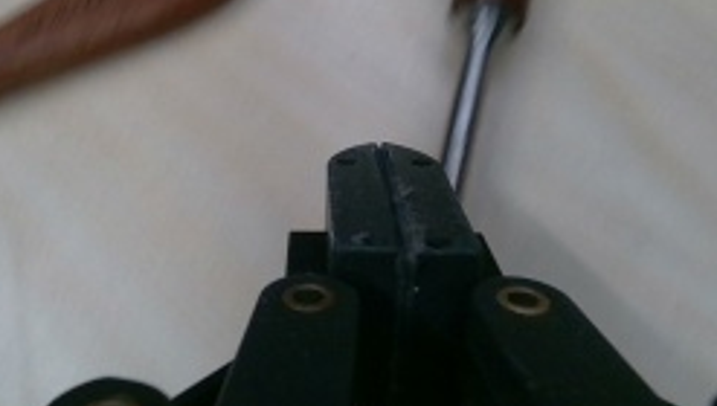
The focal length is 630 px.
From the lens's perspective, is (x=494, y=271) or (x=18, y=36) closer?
(x=494, y=271)

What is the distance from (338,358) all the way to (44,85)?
5.01 inches

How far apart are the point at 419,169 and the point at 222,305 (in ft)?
0.217

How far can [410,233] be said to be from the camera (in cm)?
7.8

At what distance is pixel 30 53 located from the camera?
141mm

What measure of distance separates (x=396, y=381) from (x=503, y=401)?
0.018m

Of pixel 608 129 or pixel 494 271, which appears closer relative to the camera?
pixel 494 271

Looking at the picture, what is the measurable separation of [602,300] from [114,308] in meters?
0.105

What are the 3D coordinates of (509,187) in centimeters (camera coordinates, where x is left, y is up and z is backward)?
(-3.4, 0.4, -14.4)

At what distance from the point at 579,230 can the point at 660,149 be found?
1.07 inches

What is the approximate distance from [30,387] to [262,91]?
8.4 centimetres

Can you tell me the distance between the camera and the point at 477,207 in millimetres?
143

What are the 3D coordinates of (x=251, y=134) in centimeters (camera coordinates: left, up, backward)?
(2.6, 1.6, -14.9)

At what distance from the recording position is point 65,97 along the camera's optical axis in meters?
0.152

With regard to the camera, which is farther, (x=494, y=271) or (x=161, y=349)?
(x=161, y=349)

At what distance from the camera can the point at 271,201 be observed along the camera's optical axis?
14.5 centimetres

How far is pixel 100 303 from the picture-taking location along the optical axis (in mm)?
140

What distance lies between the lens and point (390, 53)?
0.502 ft

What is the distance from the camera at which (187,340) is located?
0.451 ft

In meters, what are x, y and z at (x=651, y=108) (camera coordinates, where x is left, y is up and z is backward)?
(-0.067, 0.022, -0.148)

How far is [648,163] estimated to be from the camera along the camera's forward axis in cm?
14.5
